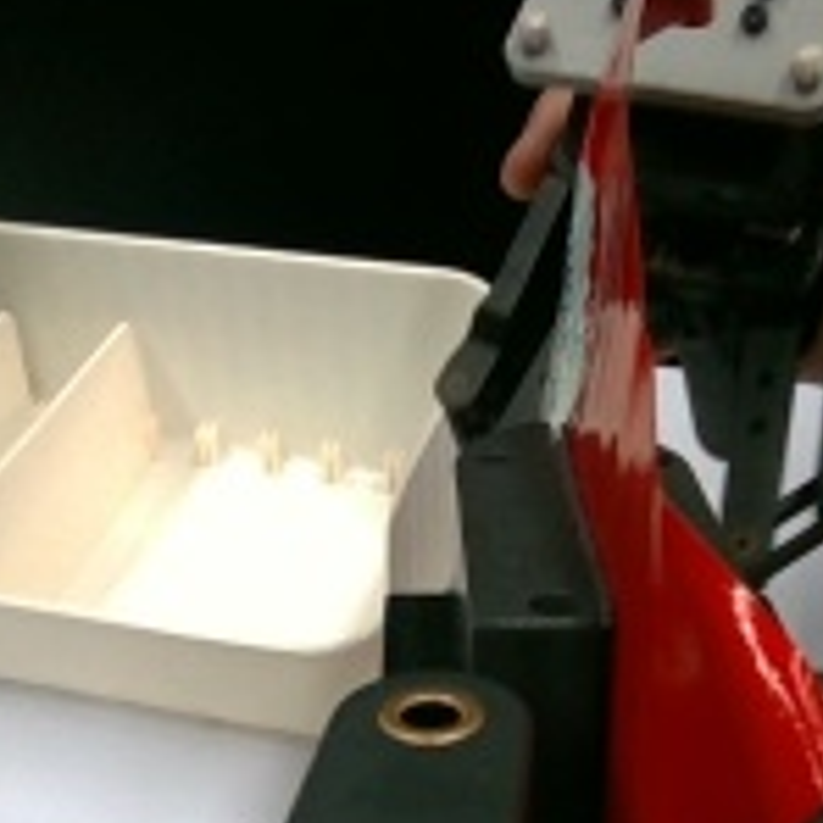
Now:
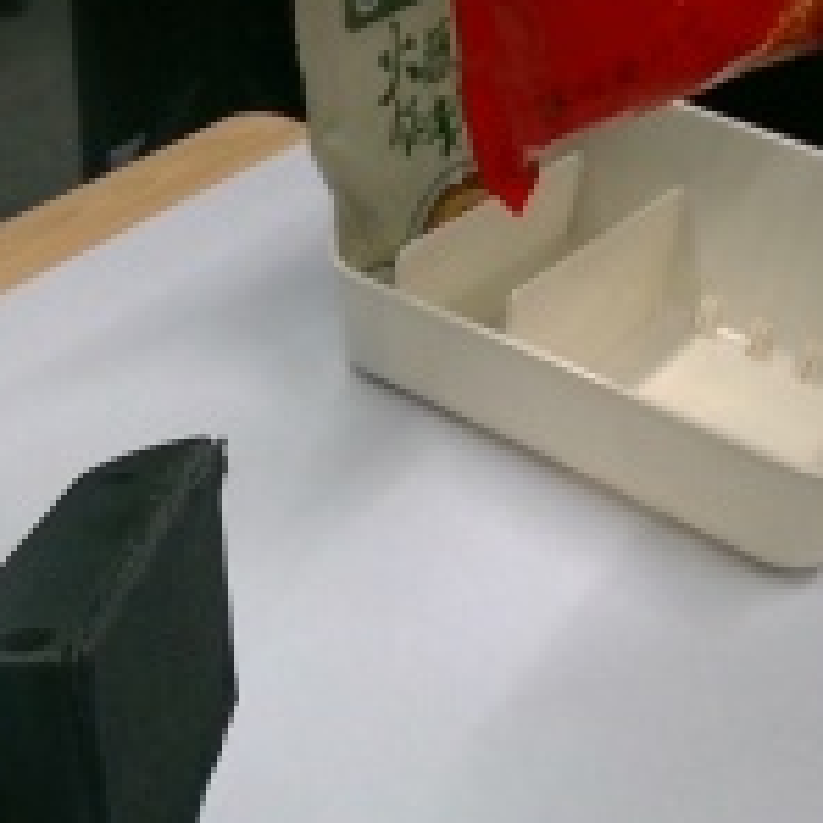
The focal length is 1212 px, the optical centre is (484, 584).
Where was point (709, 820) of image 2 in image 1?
out of view
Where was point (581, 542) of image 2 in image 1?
[119, 779]
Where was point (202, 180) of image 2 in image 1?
out of view
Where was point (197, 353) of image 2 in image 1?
out of view
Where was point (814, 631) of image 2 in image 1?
hidden
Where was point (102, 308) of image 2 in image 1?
out of view
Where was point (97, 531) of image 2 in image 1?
on the gripper
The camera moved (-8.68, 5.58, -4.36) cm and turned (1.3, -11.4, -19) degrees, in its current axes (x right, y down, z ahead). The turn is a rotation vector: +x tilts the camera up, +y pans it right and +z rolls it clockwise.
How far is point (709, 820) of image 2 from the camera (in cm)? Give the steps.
In image 1: out of view, so can't triangulate
Depth by eye: about 34.6 cm
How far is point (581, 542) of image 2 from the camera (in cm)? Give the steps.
In image 1: (119, 779)
Lens distortion: small
With the camera's turn undone = (119, 779) rotated by (-1.3, 11.4, 19) degrees = (320, 712)
Disparity in x = 320 - 581 = -261 px
Pixels from centre = 320 - 484 = -164 px
Depth = (focal length * move right - pixels from centre * move ahead) / disparity = (1212 * (-8.68) - (-164) * (-4.36)) / (-261) = (-10520.16 - 715.04) / (-261) = -11235.2 / (-261) = 43.0 cm
